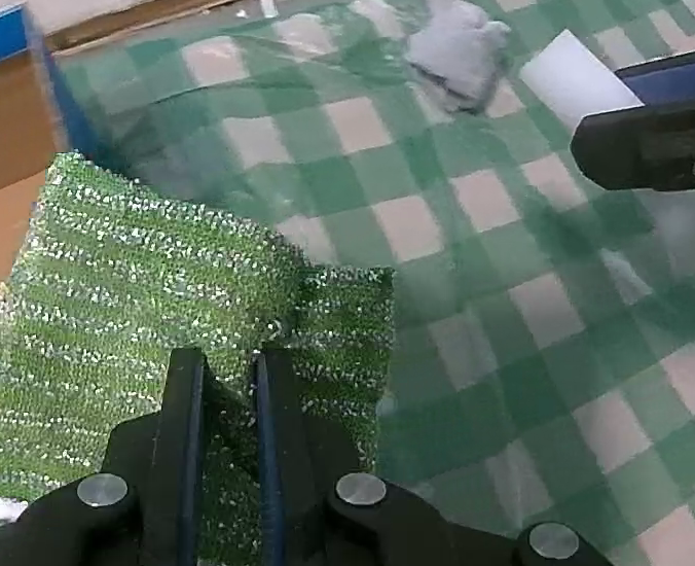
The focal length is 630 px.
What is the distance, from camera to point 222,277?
12.5 cm

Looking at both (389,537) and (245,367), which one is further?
(245,367)

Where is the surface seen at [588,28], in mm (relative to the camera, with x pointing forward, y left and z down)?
(396, -177, -169)

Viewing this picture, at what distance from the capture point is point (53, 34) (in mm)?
829

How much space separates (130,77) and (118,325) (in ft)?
0.880

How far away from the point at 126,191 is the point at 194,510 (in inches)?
3.02

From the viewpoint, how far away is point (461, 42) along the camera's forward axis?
313 mm

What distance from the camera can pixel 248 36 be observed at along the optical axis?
1.145 feet

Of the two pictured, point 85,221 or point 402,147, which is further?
point 402,147

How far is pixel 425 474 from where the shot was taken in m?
0.258

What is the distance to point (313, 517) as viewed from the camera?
0.081 m

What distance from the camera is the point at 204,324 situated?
0.403ft

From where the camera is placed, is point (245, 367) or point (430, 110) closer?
point (245, 367)

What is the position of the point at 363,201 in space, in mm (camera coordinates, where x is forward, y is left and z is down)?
(322, -8, -42)

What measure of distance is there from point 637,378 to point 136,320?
260 millimetres

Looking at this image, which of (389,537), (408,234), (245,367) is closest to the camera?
(389,537)

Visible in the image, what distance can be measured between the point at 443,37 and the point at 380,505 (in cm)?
28.6

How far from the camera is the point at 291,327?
0.129 meters

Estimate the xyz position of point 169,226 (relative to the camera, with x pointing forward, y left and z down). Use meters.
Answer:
(0.128, 0.037, -0.012)

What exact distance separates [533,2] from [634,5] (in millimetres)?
93

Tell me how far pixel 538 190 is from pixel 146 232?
26.5 centimetres

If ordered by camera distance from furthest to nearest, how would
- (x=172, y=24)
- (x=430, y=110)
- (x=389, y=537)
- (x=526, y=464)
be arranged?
(x=172, y=24) → (x=430, y=110) → (x=526, y=464) → (x=389, y=537)

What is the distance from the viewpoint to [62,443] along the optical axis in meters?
0.120
